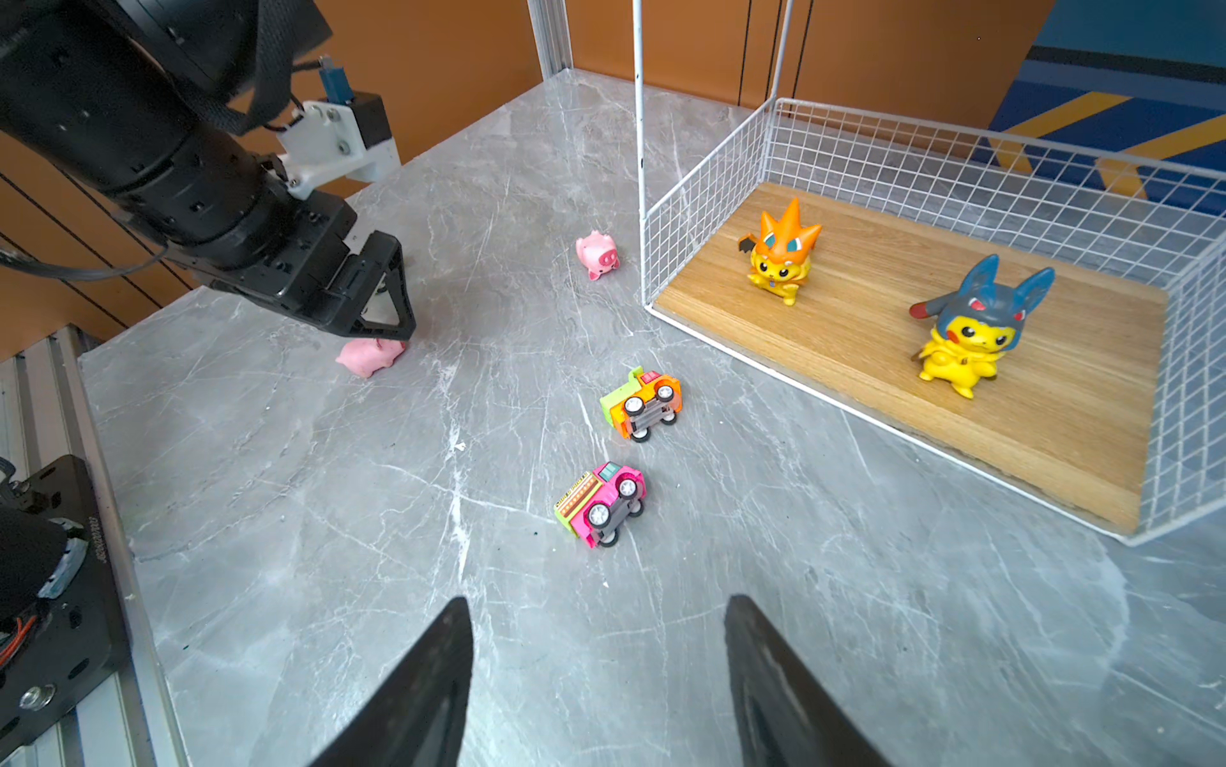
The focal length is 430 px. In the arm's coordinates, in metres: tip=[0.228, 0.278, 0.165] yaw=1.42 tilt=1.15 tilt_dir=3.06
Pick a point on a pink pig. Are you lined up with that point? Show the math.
Pink pig: pixel (597, 251)
Going straight down, the gripper lands at: (639, 685)
Error right in the picture ≈ -0.014 m
Error up in the picture ≈ 0.285 m
Picture right, in the arm's axes = (cos(yaw), sin(yaw)) = (cos(1.42), sin(1.42)) = (0.150, 0.989)
Picture up, in the arm's axes = (-sin(yaw), cos(yaw)) = (-0.989, 0.150)
Move = error right · picture right + error up · picture up = -0.014 · (0.150, 0.989) + 0.285 · (-0.989, 0.150) = (-0.284, 0.029) m
New position = tip + move = (0.228, 0.278) + (-0.284, 0.029) = (-0.056, 0.307) m
Distance to move = √((-0.284)² + 0.029²) = 0.285 m
Lined up (within 0.02 m)? 0.285 ≥ 0.02, so no
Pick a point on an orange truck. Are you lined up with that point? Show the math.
Orange truck: pixel (644, 403)
Going straight down, the gripper lands at: (639, 685)
Error right in the picture ≈ 0.014 m
Error up in the picture ≈ 0.139 m
Picture right, in the arm's axes = (cos(yaw), sin(yaw)) = (cos(1.42), sin(1.42)) = (0.150, 0.989)
Picture up, in the arm's axes = (-sin(yaw), cos(yaw)) = (-0.989, 0.150)
Move = error right · picture right + error up · picture up = 0.014 · (0.150, 0.989) + 0.139 · (-0.989, 0.150) = (-0.135, 0.035) m
New position = tip + move = (0.228, 0.278) + (-0.135, 0.035) = (0.093, 0.313) m
Distance to move = √((-0.135)² + 0.035²) = 0.139 m
Lined up (within 0.02 m)? 0.139 ≥ 0.02, so no
